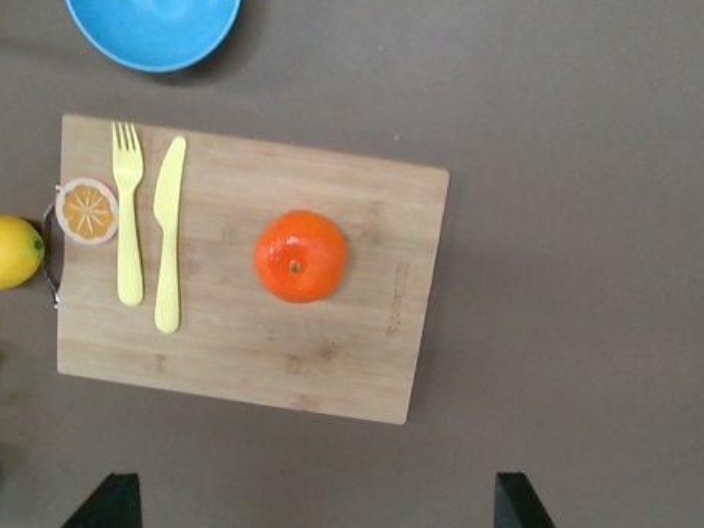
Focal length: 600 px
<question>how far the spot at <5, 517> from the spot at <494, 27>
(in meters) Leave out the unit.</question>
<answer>0.658</answer>
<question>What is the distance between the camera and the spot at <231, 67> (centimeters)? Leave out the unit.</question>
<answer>49.9</answer>
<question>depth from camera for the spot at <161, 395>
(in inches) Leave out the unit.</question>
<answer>22.4</answer>
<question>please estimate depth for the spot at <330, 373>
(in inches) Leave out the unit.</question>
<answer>21.5</answer>
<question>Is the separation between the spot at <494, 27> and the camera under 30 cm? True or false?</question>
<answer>false</answer>
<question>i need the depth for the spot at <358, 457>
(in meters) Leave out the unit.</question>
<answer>0.577</answer>
